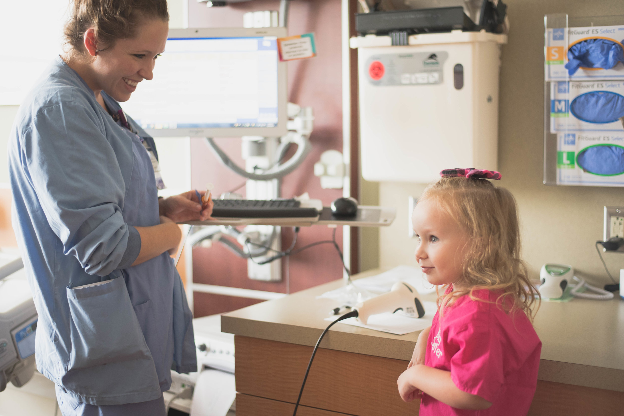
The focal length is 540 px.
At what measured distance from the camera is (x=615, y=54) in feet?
4.28

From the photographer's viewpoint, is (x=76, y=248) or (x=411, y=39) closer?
(x=76, y=248)

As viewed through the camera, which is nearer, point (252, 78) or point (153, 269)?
point (153, 269)

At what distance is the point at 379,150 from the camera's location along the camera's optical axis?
1.52 meters

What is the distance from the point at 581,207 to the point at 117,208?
118cm

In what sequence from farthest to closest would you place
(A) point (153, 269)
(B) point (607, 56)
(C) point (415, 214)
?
(B) point (607, 56)
(A) point (153, 269)
(C) point (415, 214)

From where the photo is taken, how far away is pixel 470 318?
0.75m

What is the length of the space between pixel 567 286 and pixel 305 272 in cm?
82

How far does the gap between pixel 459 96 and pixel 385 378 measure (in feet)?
2.49

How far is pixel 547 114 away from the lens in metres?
1.41

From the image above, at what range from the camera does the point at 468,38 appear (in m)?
1.36

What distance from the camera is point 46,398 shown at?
1926 mm

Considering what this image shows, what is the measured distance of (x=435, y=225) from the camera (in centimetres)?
82

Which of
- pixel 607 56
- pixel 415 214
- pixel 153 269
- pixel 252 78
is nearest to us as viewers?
pixel 415 214

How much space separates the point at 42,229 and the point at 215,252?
1.09m

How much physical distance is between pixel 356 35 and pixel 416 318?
950 millimetres

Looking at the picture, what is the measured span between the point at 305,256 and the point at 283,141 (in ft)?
1.29

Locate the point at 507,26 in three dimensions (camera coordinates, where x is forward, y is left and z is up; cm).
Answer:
(143, -52, 49)

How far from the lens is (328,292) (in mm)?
1384

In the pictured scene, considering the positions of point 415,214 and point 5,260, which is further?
point 5,260

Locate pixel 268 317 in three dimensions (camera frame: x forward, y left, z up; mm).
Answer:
(1161, 94, -237)

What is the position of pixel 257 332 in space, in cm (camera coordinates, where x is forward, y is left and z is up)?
(115, 12, -27)

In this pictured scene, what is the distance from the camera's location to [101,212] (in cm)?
86
